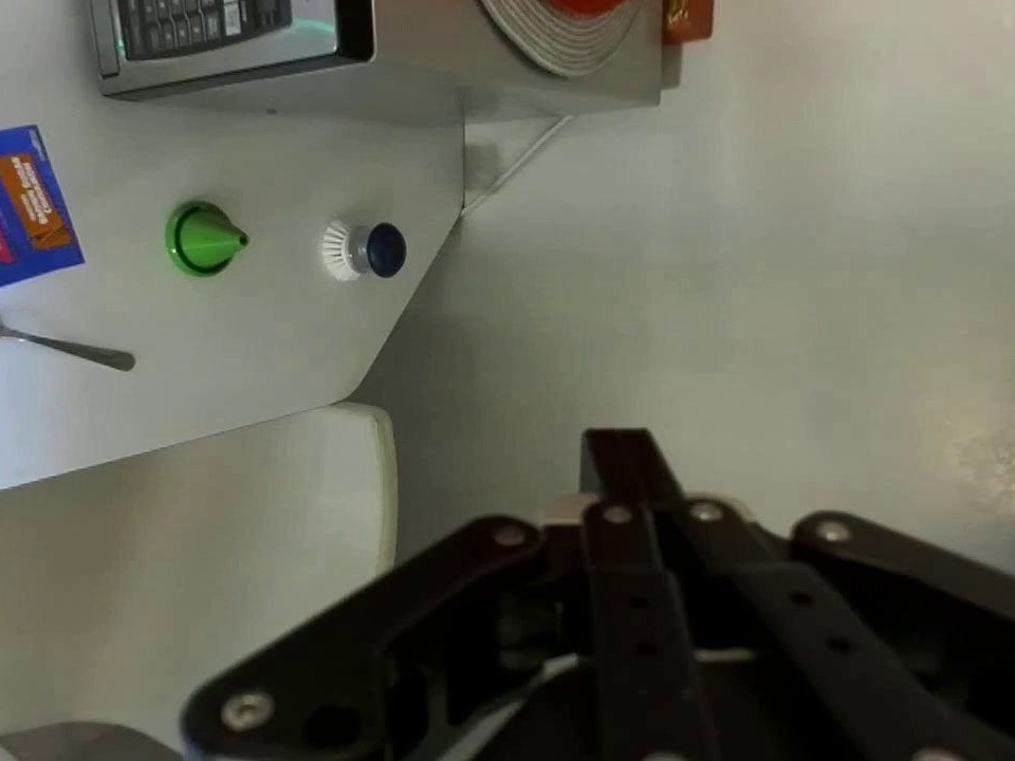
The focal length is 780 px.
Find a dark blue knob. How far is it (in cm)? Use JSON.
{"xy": [388, 252], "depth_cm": 85.2}
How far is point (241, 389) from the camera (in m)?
0.805
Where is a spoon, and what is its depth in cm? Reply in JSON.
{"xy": [33, 335], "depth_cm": 63.3}
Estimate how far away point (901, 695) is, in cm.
7.8
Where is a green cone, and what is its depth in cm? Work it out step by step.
Pixel: (207, 238)
Opposite edges: (172, 211), (226, 265)
Size in the image = √((226 − 172)² + (265 − 211)²) = 76 px
Real size ≈ 6.9 cm
Depth = focal length × real size / size in the image = 780 × 6.9 / 76 = 70.8 cm
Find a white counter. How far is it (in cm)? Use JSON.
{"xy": [223, 359], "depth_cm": 78.4}
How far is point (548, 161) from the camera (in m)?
0.979
